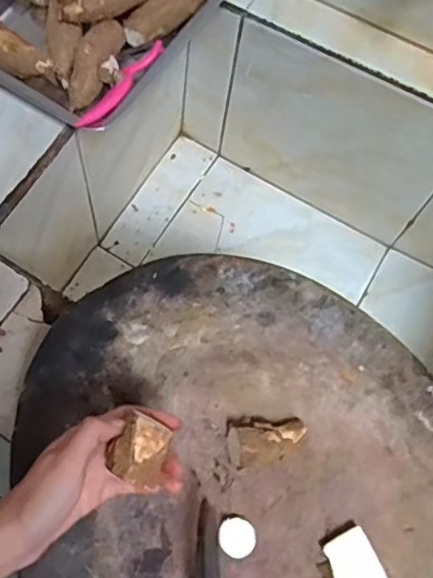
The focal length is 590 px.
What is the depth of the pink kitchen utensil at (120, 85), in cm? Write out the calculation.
Edges: (161, 40), (83, 127)
True size: about 11.9 cm
Size in the image = sqrt((161 - 83)^2 + (127 - 40)^2) = 117 px
Depth = focal length * true size / size in the image = 590 * 11.9 / 117 = 60.0 cm
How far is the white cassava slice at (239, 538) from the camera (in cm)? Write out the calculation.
Edges: (237, 516), (237, 560)
True size: about 3.1 cm
Size in the image = 560 - 516 = 44 px
Depth = focal length * true size / size in the image = 590 * 3.1 / 44 = 41.6 cm
